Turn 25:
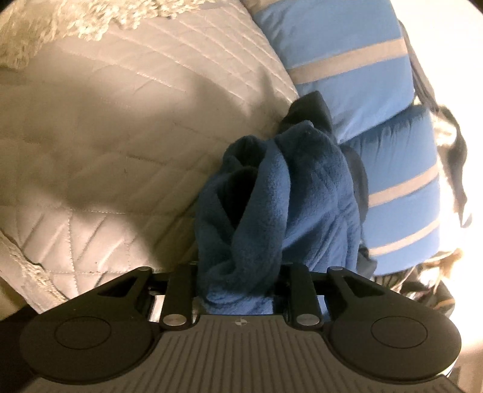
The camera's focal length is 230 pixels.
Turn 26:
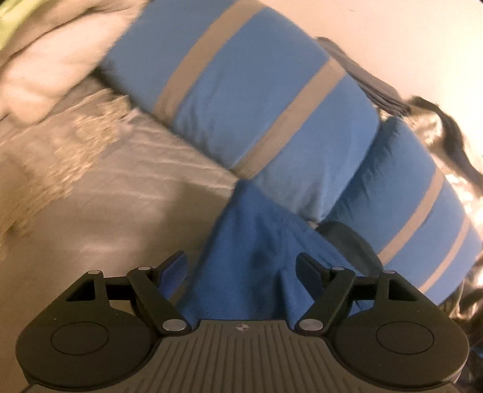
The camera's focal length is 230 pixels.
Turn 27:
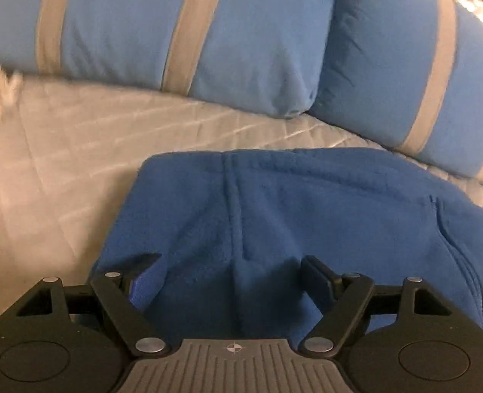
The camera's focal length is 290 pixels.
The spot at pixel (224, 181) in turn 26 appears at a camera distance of 17.5 inches.
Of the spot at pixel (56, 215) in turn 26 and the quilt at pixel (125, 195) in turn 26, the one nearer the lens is the spot at pixel (56, 215) in turn 26.
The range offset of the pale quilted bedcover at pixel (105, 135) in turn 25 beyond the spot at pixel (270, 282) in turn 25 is 1.7 inches.
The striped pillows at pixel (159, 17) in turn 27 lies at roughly 12.0 inches from the camera.
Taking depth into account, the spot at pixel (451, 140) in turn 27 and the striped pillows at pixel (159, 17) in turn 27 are 20.2 inches apart.
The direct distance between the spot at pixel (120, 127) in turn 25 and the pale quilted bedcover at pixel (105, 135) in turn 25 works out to 0.6 inches.
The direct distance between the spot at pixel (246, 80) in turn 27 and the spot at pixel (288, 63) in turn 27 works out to 2.5 inches.
